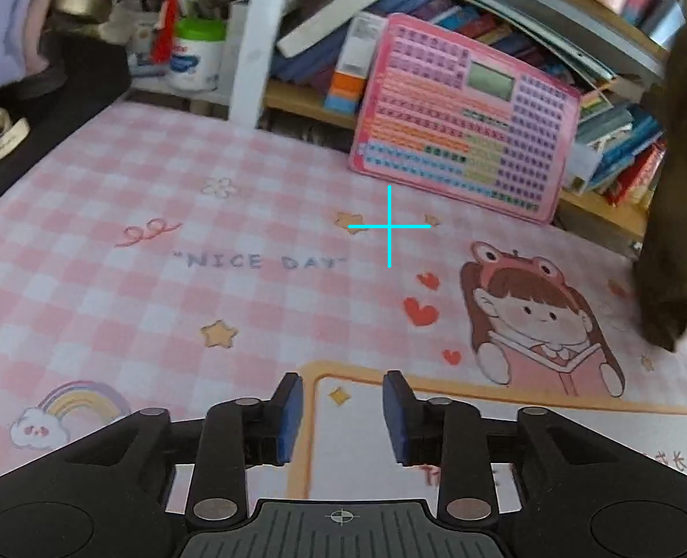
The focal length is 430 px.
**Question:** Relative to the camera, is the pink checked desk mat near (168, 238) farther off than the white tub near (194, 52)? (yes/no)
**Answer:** no

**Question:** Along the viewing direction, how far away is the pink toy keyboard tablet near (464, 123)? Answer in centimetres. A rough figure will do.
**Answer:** 53

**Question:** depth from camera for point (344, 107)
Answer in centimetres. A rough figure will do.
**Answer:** 55

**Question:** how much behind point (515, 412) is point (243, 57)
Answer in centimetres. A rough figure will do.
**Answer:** 15

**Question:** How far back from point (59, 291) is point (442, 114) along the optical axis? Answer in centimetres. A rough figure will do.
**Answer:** 24

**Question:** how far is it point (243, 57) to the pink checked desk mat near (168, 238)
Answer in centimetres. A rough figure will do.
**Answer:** 27

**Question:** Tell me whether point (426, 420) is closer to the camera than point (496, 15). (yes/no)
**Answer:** yes

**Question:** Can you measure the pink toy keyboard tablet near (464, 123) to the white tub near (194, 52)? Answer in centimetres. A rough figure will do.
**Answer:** 39

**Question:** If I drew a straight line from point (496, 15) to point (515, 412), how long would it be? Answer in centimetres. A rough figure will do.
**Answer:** 52

